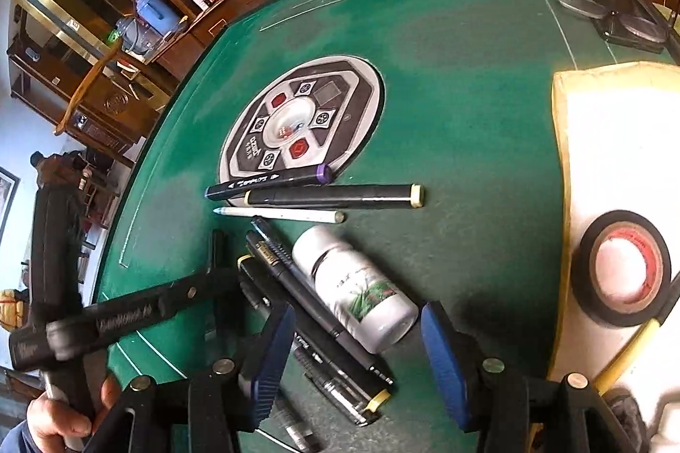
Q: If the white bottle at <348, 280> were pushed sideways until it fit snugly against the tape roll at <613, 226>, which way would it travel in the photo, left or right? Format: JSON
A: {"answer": "right"}
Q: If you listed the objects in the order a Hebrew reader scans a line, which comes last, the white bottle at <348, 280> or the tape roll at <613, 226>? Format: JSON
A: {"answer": "the white bottle"}
